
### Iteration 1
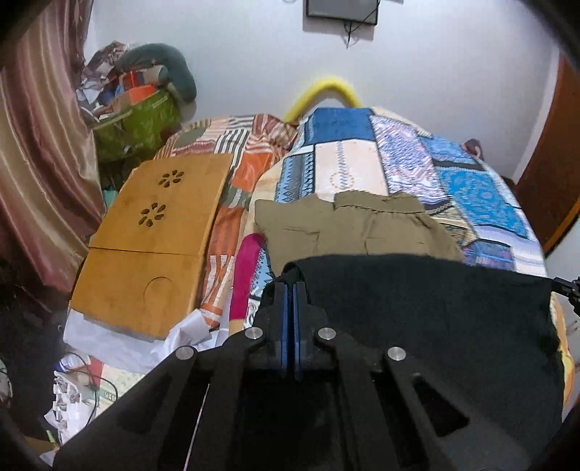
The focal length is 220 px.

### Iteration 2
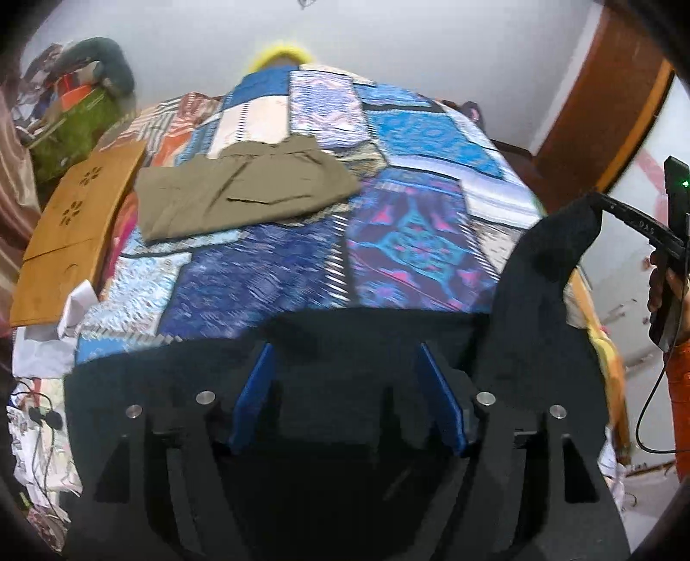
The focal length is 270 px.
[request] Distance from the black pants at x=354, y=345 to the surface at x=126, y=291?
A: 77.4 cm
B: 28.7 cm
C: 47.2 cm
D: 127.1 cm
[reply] B
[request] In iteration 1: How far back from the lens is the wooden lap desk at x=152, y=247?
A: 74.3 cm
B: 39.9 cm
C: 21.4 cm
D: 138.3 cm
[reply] B
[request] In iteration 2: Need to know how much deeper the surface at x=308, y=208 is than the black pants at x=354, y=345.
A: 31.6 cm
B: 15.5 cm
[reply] B
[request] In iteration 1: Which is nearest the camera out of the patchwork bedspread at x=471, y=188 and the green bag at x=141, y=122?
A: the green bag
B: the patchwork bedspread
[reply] B
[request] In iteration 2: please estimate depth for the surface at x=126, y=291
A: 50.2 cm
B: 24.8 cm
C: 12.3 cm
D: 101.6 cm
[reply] B
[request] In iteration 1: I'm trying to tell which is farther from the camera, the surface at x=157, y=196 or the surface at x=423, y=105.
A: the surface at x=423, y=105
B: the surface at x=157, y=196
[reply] A
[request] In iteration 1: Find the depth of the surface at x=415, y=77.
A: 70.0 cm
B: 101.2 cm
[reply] B
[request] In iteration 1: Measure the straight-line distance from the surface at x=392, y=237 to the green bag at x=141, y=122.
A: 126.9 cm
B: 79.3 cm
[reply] A
